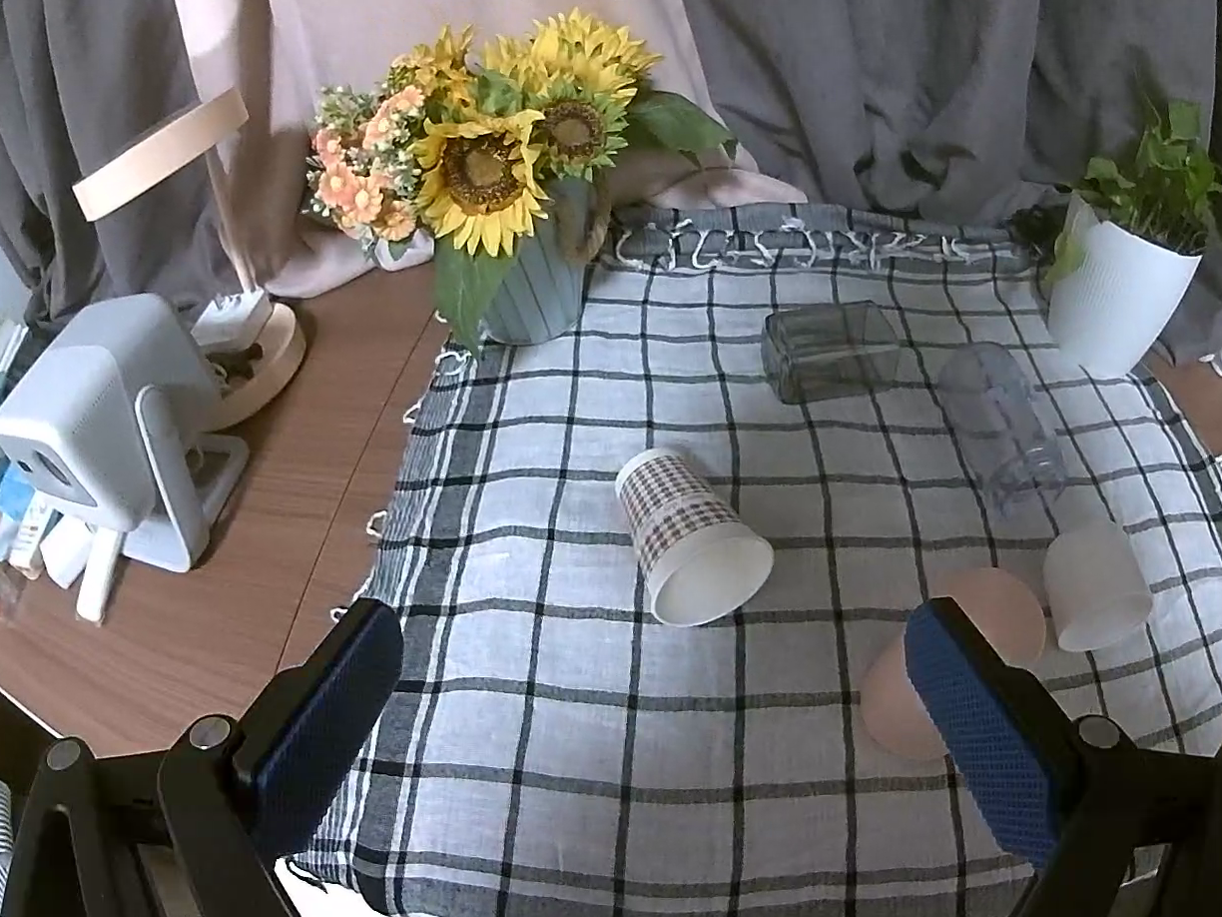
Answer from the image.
Query: After the wrist spins the camera half a turn around its viewing axis, where would the pink cup at x=1006, y=608 be relative to the sunflower vase: right or left?
Result: Left
Query: Suppose the lamp gets flicked horizontally so it leaves the picture as soon as possible. Does it go left or right?
Result: Left
Query: If you stood opposite the camera facing the lens, which side is the white plant pot at x=1113, y=295 on, left or right?
Result: Left
Query: Assuming x increases rightward, does the lamp have a smaller x-coordinate than the image's centre pixel?
Result: Yes
Query: Which way does the pink cup at x=1006, y=608 slide in the picture if it's pulled away from the plaid paper cup at x=692, y=538, left or right?
Result: Right
Query: Sweeping a sheet leftward across the whole view, which ends up covered last: the plaid paper cup at x=692, y=538 or the white cup at x=1094, y=584?
Result: The plaid paper cup
